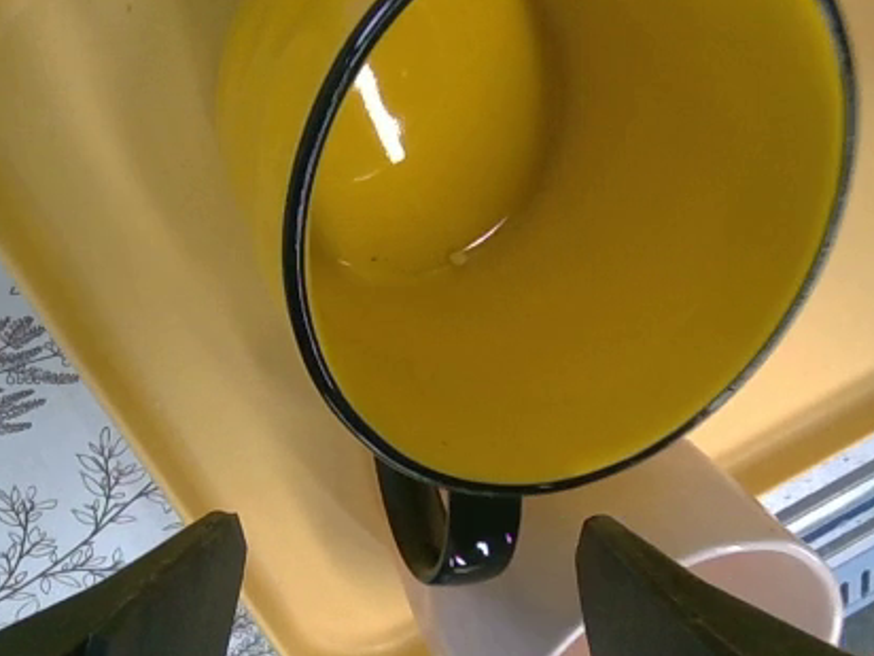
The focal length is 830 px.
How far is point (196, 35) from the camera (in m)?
0.159
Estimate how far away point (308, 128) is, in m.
0.092
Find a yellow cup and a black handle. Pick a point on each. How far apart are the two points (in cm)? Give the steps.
Yellow cup: at (537, 139), depth ≈ 18.7 cm
Black handle: at (452, 536), depth ≈ 14.8 cm
Difference across the image ≈ 8.7 cm
Depth difference = 18.7 - 14.8 = 3.9 cm
Straight-line distance = √(difference across the image² + depth difference²) = √(8.7² + 3.9²) = 9.5 cm
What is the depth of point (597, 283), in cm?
16.7
